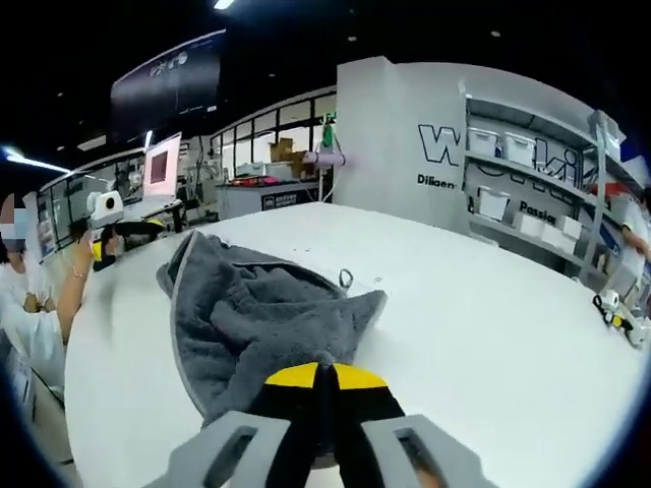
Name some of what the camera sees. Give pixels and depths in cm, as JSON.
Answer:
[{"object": "grey towel", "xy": [249, 315], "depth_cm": 26.7}, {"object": "white table", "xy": [488, 336], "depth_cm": 25.5}]

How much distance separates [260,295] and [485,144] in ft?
6.687

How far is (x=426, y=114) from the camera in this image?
1.846 meters

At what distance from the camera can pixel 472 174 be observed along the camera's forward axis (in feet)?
5.912

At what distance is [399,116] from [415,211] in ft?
3.979

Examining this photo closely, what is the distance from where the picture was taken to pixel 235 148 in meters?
4.885

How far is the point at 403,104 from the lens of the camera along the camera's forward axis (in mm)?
1933

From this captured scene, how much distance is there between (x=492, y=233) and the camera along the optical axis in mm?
1764

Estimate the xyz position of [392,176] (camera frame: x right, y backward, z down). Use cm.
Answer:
(80.4, -238.8, -104.2)

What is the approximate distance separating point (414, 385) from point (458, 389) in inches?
2.26

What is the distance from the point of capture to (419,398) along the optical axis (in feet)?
0.598

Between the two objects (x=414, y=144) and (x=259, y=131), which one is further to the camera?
(x=259, y=131)

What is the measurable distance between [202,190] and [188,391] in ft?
14.981

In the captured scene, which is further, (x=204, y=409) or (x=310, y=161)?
(x=310, y=161)

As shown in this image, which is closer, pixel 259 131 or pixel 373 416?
pixel 373 416

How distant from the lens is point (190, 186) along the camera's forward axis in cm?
354.2

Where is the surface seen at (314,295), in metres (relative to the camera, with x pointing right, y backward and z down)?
(-0.018, -0.332, 0.053)

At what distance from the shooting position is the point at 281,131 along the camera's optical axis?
3.866 metres
